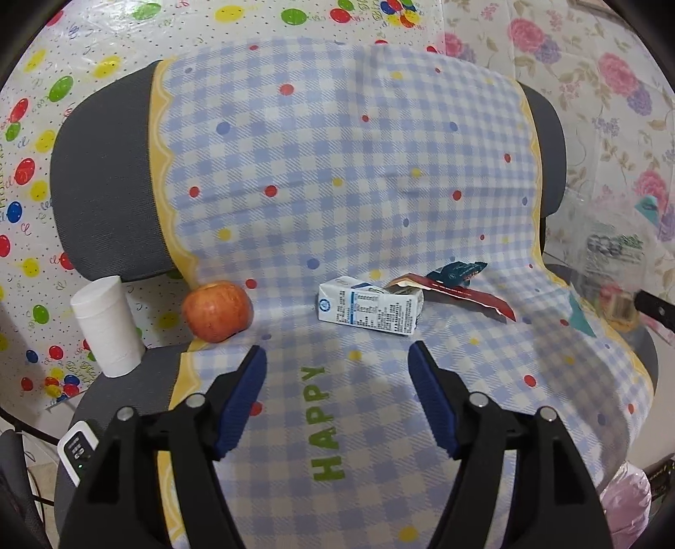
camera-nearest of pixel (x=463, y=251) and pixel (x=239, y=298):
pixel (x=239, y=298)
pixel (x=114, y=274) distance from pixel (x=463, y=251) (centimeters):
49.1
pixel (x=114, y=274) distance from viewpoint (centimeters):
23.3
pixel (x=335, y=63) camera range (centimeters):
21.3
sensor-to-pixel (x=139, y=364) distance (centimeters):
24.0
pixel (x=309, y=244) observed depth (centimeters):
29.4
